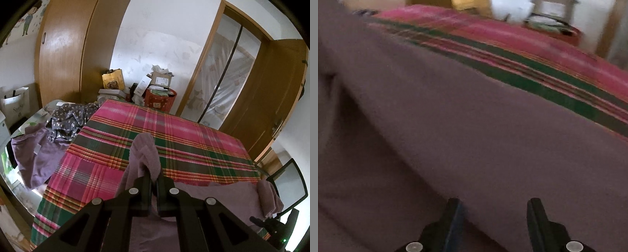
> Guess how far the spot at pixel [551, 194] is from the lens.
14.7 cm.
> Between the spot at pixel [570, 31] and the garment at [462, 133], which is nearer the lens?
The garment at [462, 133].
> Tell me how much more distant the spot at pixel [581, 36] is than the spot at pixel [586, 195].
100.9 cm.
